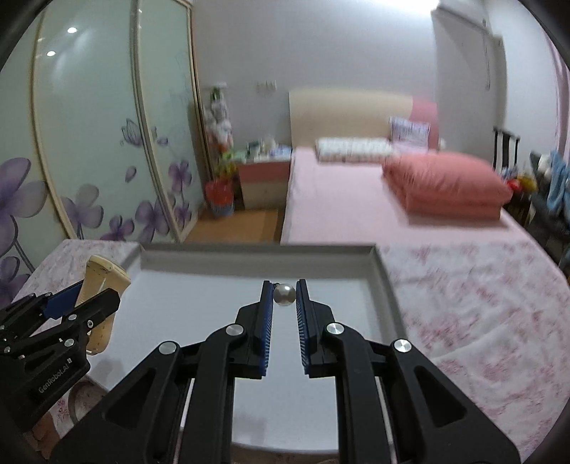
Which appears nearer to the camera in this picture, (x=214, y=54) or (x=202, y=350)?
(x=202, y=350)

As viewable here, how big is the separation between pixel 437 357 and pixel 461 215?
1037mm

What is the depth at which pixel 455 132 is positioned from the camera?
163.4 cm

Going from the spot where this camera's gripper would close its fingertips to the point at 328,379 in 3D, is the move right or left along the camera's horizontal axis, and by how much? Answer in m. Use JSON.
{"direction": "right", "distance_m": 0.034}

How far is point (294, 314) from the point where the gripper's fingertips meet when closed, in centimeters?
8.8

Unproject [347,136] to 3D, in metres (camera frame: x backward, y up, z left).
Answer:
(-1.799, 0.863, -0.567)

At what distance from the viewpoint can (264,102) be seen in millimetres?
1767

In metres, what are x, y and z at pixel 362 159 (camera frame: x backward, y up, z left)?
(-1.492, 0.534, -0.573)

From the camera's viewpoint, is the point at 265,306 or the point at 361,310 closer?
the point at 265,306

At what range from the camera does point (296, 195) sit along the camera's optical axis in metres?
1.157

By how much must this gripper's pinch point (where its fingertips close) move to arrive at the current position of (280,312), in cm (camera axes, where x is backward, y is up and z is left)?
(-7.9, -4.3, 0.6)

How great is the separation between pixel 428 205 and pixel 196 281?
3.326 feet

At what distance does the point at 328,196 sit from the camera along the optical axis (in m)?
1.116

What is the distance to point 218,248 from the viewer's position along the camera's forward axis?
26.6cm

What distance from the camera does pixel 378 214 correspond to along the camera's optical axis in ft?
3.107

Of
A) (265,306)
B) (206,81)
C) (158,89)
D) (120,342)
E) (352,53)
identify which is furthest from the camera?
(206,81)

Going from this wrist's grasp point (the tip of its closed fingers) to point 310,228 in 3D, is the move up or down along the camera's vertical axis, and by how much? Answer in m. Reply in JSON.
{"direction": "up", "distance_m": 0.051}

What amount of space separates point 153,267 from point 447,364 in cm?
37.2

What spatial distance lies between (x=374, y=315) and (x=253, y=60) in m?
2.158

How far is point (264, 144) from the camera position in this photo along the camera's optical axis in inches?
73.36

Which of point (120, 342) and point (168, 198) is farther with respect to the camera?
point (168, 198)

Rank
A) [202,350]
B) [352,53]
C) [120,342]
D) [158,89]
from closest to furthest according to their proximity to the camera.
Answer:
[202,350], [120,342], [158,89], [352,53]

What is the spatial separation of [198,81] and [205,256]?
2161 mm

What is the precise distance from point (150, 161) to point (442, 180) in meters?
1.715

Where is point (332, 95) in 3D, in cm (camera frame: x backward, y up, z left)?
(-163.6, 120.1, -41.8)

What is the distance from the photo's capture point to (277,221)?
1.783m

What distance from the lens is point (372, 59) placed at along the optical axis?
1429mm
